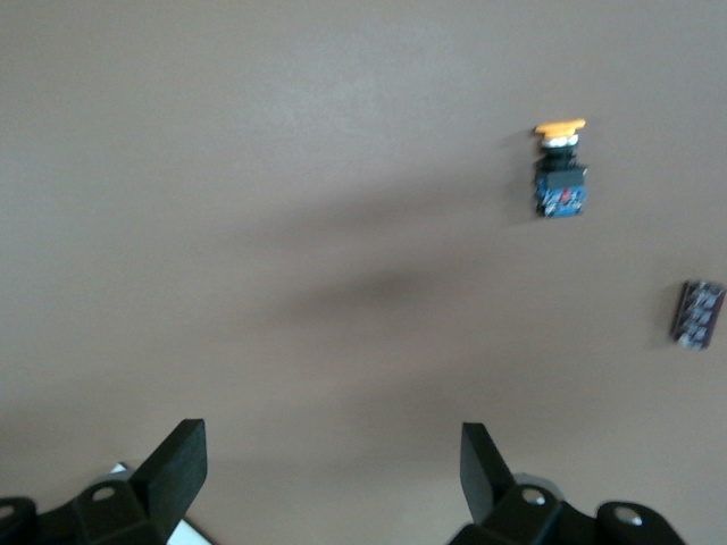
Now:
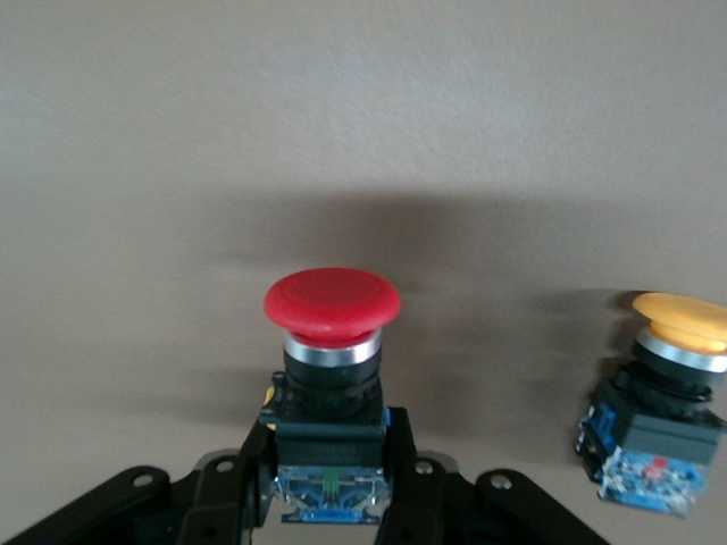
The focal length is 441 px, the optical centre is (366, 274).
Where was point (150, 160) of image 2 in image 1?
[305, 135]
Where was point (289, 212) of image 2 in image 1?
[375, 139]
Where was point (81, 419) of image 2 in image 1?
[296, 279]
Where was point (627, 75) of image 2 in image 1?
[503, 34]
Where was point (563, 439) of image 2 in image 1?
[528, 207]
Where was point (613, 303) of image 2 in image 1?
[530, 134]
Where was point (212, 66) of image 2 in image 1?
[324, 83]
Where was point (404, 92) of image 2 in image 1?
[412, 69]
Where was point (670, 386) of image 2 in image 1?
[559, 157]
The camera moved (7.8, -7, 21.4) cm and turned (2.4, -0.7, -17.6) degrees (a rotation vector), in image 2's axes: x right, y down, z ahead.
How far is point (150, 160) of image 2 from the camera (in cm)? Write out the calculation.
Same point in image 1: (305, 135)
Lens distortion: small
Corrected for the turn = (305, 135) rotated by (-2.4, 0.7, 17.6) degrees = (353, 144)
Shift in x = 353 - 150 = 203 px
Pixels from centre = 353 - 366 = -13 px
Depth = (focal length × move right - pixels from centre × move ahead) / shift = (441 × 7.8 - (-13) × 21.4) / 203 = (3439.8 - (-278.2)) / 203 = 3718 / 203 = 18.3 cm
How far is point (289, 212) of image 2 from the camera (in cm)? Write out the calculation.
Same point in image 1: (375, 139)
Lens distortion: small
Corrected for the turn = (375, 139) rotated by (-2.4, 0.7, 17.6) degrees = (417, 168)
Shift in x = 417 - 289 = 128 px
Pixels from centre = 417 - 366 = 51 px
Depth = (focal length × move right - pixels from centre × move ahead) / shift = (441 × 7.8 - 51 × 21.4) / 128 = (3439.8 - 1091.4) / 128 = 2348.4 / 128 = 18.3 cm
